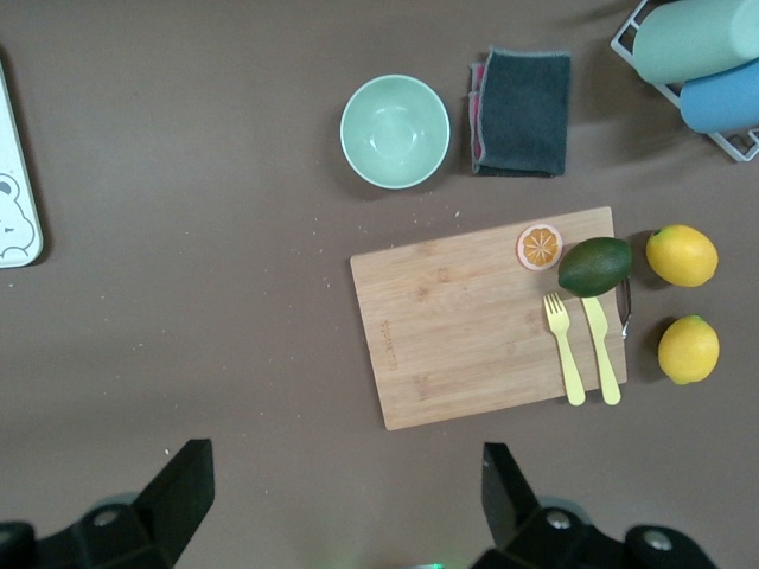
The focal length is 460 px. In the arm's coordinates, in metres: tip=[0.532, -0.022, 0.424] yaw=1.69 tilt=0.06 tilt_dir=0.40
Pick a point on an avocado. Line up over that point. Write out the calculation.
Avocado: pixel (599, 261)
Where the gripper would land: (365, 278)
Gap right in the image ≈ 0.263 m
Gap up in the image ≈ 0.026 m
Image right, in the arm's axes = (cos(yaw), sin(yaw)) = (cos(1.69), sin(1.69)) = (-0.119, 0.993)
Image up, in the arm's axes = (-sin(yaw), cos(yaw)) = (-0.993, -0.119)
Move = gap right × image right + gap up × image up = 0.263 × (-0.119, 0.993) + 0.026 × (-0.993, -0.119) = (-0.057, 0.258) m
Goal = tip + move = (0.532, -0.022) + (-0.057, 0.258) = (0.475, 0.236) m
Distance to move = √((-0.057)² + 0.258²) = 0.264 m
Already lined up (within 0.02 m)? 0.264 ≥ 0.02, so no
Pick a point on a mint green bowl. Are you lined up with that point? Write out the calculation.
Mint green bowl: pixel (394, 125)
Where the gripper would land: (365, 278)
Gap right in the image ≈ 0.036 m
Gap up in the image ≈ 0.182 m
Image right, in the arm's axes = (cos(yaw), sin(yaw)) = (cos(1.69), sin(1.69)) = (-0.119, 0.993)
Image up, in the arm's axes = (-sin(yaw), cos(yaw)) = (-0.993, -0.119)
Move = gap right × image right + gap up × image up = 0.036 × (-0.119, 0.993) + 0.182 × (-0.993, -0.119) = (-0.185, 0.014) m
Goal = tip + move = (0.532, -0.022) + (-0.185, 0.014) = (0.347, -0.008) m
Distance to move = √((-0.185)² + 0.014²) = 0.186 m
Lined up (within 0.02 m)? 0.186 ≥ 0.02, so no
